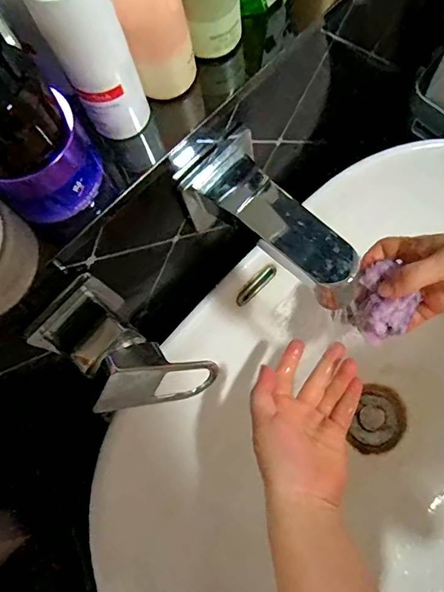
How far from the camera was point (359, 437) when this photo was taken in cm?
51.7

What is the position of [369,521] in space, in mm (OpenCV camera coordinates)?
(156, 240, 467)

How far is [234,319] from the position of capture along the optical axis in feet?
1.556

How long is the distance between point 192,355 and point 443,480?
30.7cm

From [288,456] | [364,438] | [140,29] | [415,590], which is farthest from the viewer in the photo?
[364,438]

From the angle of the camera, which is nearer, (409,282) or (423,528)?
(409,282)

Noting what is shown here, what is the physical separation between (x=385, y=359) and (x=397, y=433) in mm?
88

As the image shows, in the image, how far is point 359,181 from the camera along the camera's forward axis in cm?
49.6

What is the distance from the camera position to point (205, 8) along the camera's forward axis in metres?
0.261

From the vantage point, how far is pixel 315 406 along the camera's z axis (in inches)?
16.13

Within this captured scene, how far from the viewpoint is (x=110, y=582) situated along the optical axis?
37.1cm

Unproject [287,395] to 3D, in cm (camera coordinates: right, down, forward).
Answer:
(6.0, 9.1, 41.4)

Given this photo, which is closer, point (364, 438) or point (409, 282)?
point (409, 282)

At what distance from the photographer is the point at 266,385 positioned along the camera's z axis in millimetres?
389

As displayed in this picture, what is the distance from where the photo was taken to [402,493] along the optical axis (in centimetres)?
47.9

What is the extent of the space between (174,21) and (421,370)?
0.445m

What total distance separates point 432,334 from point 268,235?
1.070 feet

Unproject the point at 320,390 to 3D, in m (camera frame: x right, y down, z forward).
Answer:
(0.091, 0.087, 0.416)

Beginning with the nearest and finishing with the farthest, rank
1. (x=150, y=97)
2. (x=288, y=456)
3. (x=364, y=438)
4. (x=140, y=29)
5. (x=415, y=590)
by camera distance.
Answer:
(x=140, y=29), (x=150, y=97), (x=288, y=456), (x=415, y=590), (x=364, y=438)

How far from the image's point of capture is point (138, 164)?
0.982 feet

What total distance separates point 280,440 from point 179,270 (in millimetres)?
171

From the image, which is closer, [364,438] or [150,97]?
[150,97]

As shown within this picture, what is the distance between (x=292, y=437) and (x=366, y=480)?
0.184m
